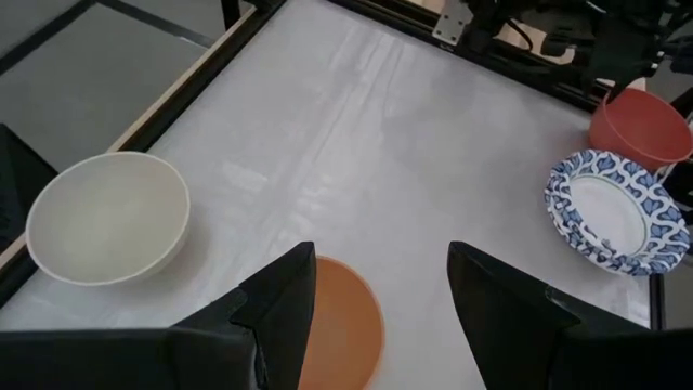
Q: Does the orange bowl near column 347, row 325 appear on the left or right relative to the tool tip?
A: Pretty sure it's left.
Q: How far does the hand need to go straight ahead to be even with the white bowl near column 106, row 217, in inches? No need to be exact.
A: About 11 in along the axis.
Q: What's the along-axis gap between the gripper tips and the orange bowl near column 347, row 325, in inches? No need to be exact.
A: 9 in or so.
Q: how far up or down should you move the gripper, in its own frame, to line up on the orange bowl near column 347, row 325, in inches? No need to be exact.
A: Shift 8 in down.
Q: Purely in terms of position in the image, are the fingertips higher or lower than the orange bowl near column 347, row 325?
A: The fingertips are higher in the image.
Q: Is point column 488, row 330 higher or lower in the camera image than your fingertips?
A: In the camera image, point column 488, row 330 appears lower than the fingertips.
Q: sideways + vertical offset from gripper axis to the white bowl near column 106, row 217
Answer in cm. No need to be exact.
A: You'd move 29 cm left and 10 cm down.
